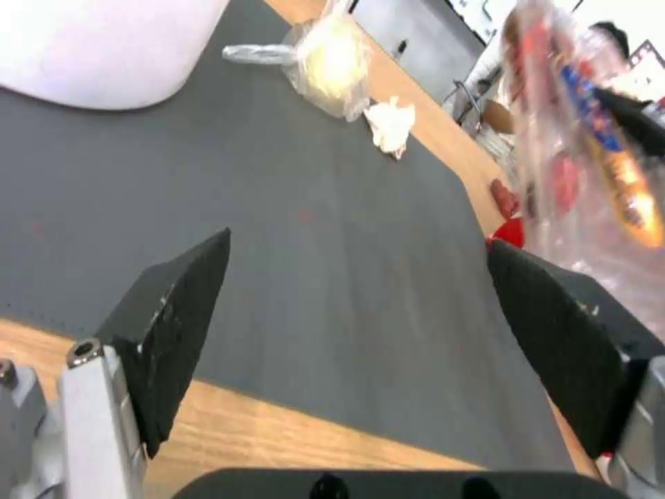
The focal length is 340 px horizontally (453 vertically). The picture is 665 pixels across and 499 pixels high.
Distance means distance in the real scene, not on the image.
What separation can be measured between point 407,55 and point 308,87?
3159mm

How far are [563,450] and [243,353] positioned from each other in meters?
0.352

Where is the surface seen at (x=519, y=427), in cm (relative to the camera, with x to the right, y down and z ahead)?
(17.6, 12.3, 31.4)

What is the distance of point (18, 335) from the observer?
0.127 m

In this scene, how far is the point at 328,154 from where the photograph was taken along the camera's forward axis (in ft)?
1.100

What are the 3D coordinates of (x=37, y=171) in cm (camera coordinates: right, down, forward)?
(-13.8, -2.9, 15.7)

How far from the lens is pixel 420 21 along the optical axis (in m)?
2.978

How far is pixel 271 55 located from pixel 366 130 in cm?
14.6

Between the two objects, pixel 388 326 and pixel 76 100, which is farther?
pixel 388 326

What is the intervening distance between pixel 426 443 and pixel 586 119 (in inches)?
7.57

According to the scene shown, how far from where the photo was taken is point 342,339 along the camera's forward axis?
0.752ft

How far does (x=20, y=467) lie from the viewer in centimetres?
6.4

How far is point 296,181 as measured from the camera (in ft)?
0.921

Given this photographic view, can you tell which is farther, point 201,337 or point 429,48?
point 429,48

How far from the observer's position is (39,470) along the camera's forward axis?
66 millimetres

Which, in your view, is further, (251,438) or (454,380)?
(454,380)

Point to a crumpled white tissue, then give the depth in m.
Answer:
[390,125], 0.415 m

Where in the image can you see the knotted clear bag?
(333, 63)

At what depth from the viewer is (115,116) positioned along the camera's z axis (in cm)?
19.8
